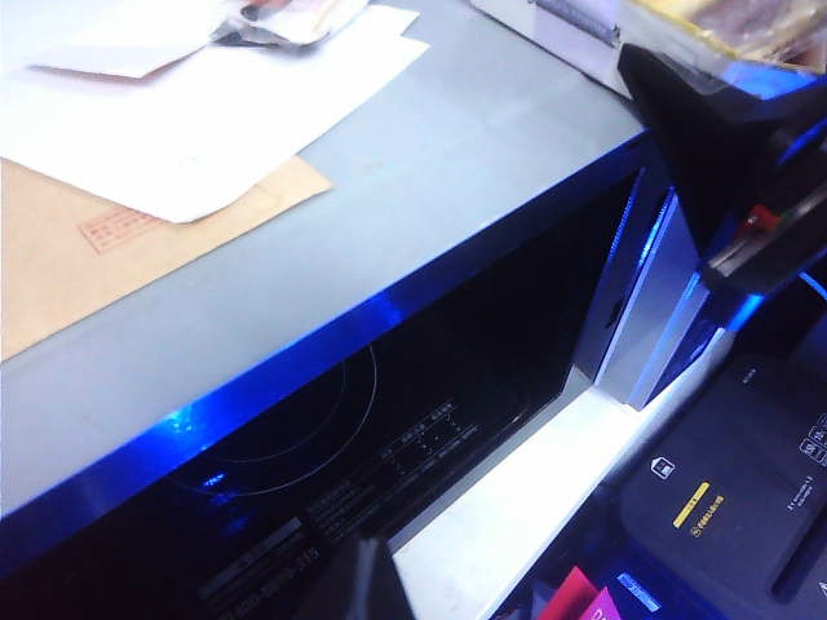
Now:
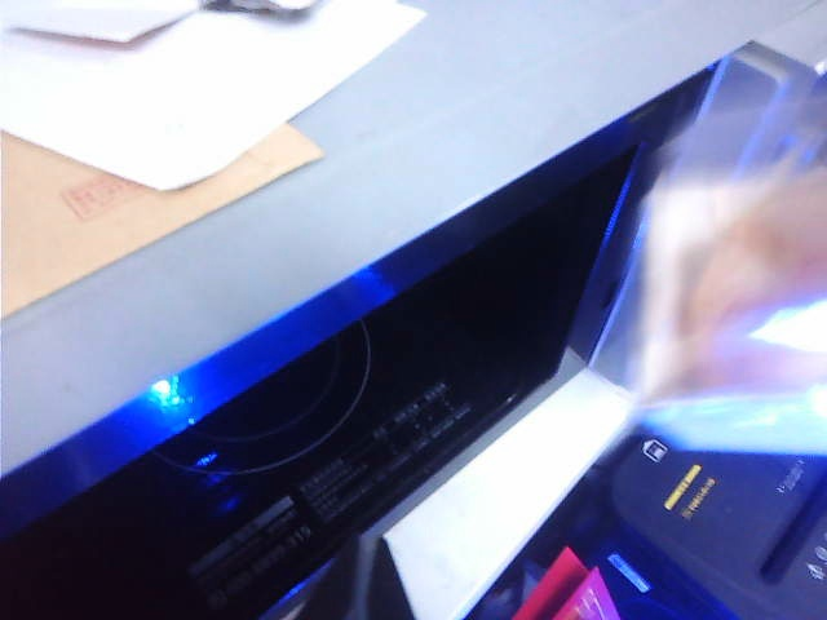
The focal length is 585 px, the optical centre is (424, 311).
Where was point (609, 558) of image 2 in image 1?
[618, 578]
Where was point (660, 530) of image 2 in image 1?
[670, 549]
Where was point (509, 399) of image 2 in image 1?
[515, 419]
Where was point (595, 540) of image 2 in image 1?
[604, 560]
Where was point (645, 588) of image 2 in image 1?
[655, 607]
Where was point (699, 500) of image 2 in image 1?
[708, 518]
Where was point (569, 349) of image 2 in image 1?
[574, 368]
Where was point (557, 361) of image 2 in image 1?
[562, 380]
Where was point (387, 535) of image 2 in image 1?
[395, 556]
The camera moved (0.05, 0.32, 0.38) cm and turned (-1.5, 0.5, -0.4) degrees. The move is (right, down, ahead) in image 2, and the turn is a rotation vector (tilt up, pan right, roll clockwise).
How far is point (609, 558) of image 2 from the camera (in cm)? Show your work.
In image 1: (618, 578)
Lens distortion: small
Without the rotation = (618, 578) rotated by (1.5, -0.5, 0.4) degrees = (608, 560)
Shift in y = 560 - 558 = 2 px, too small to triangulate
Estimated depth ~ 65.8 cm
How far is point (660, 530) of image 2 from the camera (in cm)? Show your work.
In image 1: (670, 549)
Lens distortion: small
Without the rotation = (670, 549) rotated by (1.5, -0.5, 0.4) degrees = (660, 532)
Shift in y = 532 - 530 = 2 px, too small to triangulate
Estimated depth ~ 61.4 cm
